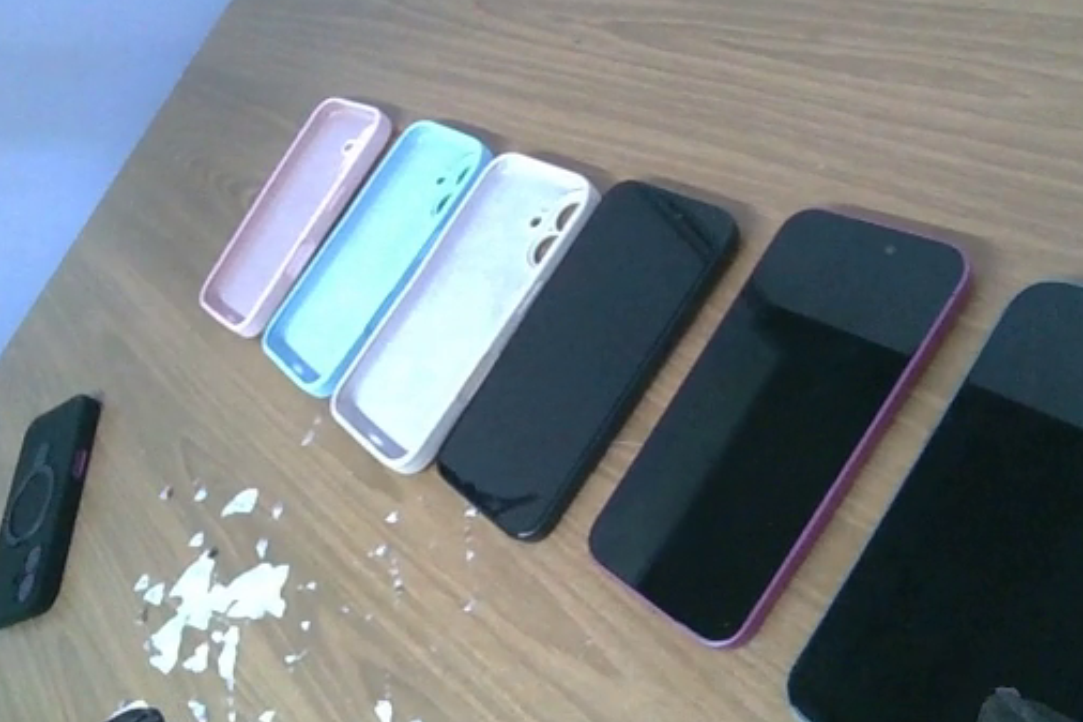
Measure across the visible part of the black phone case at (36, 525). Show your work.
Physical size ≈ 15.0 cm
Edges: (12, 624), (68, 402)
Apparent size = sqrt((68 - 12)^2 + (624 - 402)^2) = 229 px
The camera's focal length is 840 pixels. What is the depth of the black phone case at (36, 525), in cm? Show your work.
Depth = focal length * physical size / apparent size = 840 * 15.0 / 229 = 55.0 cm
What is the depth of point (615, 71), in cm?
39.2
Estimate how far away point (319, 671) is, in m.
0.357
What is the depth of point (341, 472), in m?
0.396
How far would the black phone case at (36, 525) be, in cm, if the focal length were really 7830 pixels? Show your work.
Depth = focal length * physical size / apparent size = 7830 * 15.0 / 229 = 512.9 cm
